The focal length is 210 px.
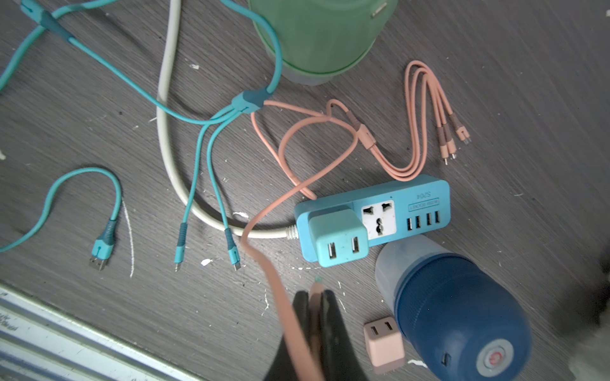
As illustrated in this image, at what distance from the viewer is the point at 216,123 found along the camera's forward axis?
0.179 meters

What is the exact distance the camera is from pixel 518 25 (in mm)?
226

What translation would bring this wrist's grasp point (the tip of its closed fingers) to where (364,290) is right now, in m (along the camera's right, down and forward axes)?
(0.064, 0.071, 0.161)

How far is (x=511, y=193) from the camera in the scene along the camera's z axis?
0.869 ft

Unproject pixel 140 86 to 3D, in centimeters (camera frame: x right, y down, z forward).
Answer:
(-14.5, -7.7, 18.1)

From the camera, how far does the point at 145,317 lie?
0.221m

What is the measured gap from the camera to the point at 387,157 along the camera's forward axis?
229 mm

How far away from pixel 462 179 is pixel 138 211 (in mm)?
344

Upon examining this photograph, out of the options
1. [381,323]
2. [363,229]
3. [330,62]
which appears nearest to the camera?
[330,62]

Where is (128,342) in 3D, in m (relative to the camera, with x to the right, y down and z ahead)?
(-0.191, 0.156, 0.223)

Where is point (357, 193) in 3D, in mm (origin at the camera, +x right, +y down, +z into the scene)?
(47, 9, 214)

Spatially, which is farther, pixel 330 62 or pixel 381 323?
pixel 381 323

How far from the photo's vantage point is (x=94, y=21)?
0.550 feet

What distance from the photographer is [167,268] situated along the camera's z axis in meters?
0.215

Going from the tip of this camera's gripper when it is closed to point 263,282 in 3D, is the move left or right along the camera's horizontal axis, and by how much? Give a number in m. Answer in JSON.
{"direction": "left", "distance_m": 0.052}

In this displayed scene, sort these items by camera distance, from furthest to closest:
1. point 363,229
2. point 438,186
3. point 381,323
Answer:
1. point 381,323
2. point 438,186
3. point 363,229

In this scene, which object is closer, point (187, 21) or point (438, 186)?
point (187, 21)

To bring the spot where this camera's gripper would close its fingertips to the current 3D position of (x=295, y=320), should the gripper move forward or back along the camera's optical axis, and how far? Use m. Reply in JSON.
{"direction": "back", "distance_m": 0.027}

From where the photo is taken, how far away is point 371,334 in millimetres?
249

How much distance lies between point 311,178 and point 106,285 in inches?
8.80

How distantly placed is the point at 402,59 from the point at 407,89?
0.095ft

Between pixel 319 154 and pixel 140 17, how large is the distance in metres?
0.182

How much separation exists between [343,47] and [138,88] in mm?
168

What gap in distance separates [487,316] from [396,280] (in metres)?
0.067

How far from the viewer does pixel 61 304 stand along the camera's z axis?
0.204 metres

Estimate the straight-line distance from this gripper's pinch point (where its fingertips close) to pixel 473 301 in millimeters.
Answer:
128

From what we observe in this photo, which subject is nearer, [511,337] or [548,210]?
[511,337]
